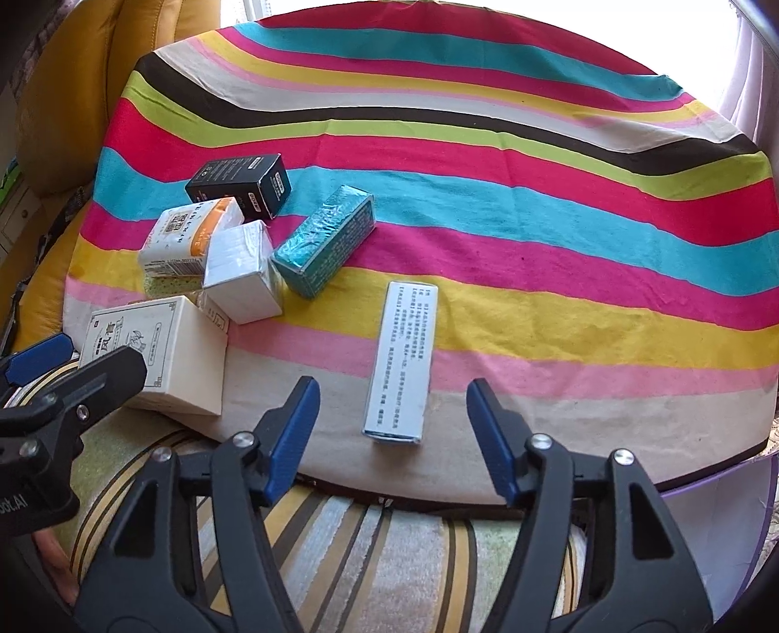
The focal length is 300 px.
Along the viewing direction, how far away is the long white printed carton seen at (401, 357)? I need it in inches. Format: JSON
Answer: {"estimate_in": 4.9}
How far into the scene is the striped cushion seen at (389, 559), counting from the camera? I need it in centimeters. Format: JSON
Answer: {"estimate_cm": 9.2}
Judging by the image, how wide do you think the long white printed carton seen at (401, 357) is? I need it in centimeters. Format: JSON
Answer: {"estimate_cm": 2.3}
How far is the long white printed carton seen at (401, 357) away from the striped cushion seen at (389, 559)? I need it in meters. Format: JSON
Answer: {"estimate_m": 0.092}
